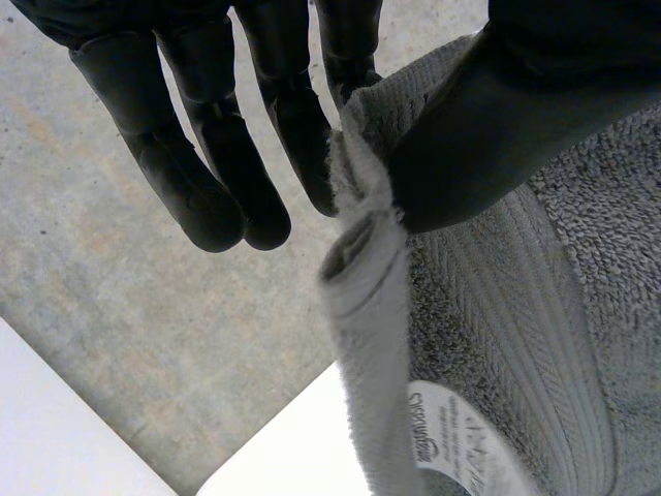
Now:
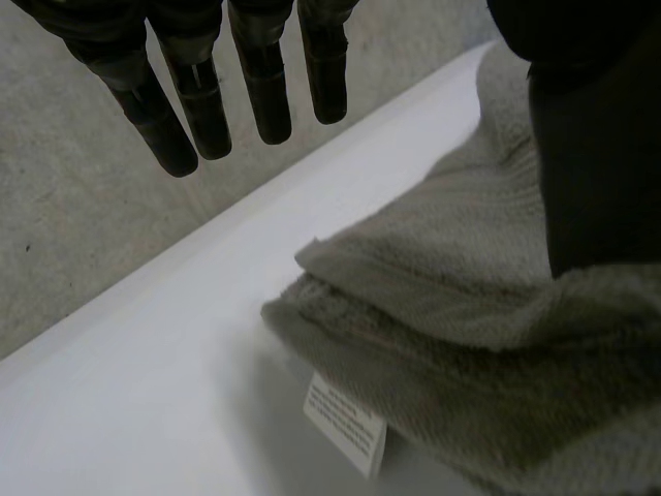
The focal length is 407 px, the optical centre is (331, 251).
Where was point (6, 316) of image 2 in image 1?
[300, 360]
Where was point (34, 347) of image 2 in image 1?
[328, 383]
